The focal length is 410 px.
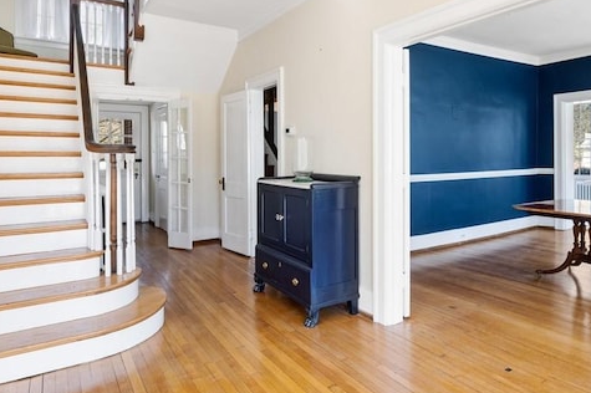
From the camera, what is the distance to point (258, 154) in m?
5.19

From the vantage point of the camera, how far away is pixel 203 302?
369 centimetres

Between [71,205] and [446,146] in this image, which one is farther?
[446,146]

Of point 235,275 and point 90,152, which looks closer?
point 90,152

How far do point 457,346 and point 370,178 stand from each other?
1.35 meters

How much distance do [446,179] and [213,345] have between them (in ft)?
13.4

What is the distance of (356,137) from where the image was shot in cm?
331

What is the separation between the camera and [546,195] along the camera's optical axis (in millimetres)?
6769

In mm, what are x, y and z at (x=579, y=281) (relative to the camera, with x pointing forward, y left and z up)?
(3871, -2863, -862)

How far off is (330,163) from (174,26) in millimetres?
2892

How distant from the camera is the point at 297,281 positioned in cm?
327

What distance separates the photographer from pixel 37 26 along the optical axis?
7.06 metres

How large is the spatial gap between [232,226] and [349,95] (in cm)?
291

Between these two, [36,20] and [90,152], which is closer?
[90,152]

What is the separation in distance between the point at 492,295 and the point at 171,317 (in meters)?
2.80

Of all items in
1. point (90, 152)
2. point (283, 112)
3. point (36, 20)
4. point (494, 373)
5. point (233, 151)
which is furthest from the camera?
point (36, 20)

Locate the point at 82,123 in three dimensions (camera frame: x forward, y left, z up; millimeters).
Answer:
(3725, 1845, 644)

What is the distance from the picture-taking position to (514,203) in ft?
21.3

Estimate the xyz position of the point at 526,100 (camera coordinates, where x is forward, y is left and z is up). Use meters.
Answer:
(6.64, -4.03, 1.68)

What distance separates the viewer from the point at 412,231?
17.7 ft

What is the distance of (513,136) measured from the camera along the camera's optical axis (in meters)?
6.49

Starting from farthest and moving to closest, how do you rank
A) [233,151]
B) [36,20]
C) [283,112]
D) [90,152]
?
[36,20]
[233,151]
[283,112]
[90,152]

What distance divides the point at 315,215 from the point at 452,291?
5.47 ft
